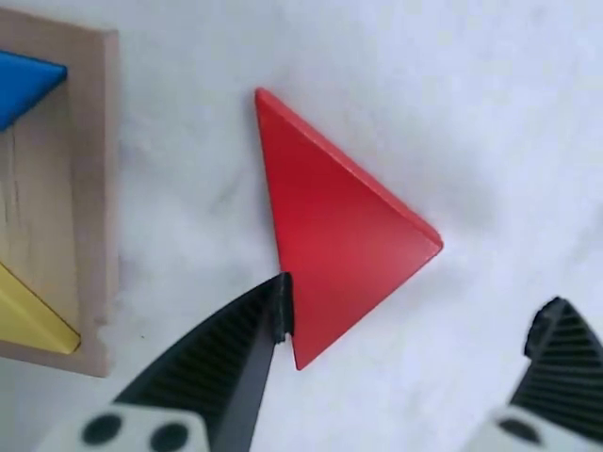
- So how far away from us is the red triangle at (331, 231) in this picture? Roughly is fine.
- 5 in.
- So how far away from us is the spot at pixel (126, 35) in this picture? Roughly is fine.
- 4 in.
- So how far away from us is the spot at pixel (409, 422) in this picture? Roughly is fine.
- 7 in.
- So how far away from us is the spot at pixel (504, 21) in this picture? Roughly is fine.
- 4 in.
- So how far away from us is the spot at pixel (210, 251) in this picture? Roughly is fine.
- 5 in.
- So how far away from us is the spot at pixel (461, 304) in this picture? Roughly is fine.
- 5 in.
